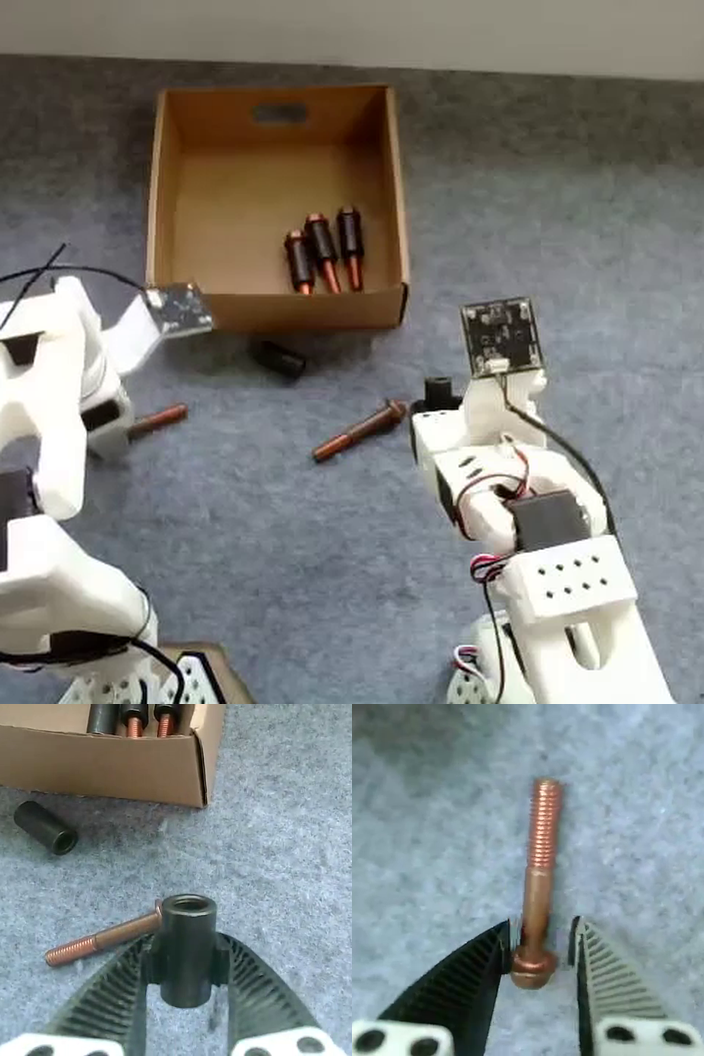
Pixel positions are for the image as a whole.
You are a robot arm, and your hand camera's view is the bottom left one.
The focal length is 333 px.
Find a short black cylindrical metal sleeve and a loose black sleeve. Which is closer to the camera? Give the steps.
Short black cylindrical metal sleeve: pixel (185, 924), depth: about 10.8 cm
Loose black sleeve: pixel (47, 829), depth: about 19.1 cm
Comparison: 10.8 < 19.1
Closer to the camera: short black cylindrical metal sleeve
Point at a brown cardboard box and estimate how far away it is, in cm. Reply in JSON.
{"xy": [97, 760], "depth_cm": 16.9}
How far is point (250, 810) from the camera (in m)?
0.21
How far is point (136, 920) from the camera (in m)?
0.18
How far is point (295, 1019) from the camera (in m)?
0.08
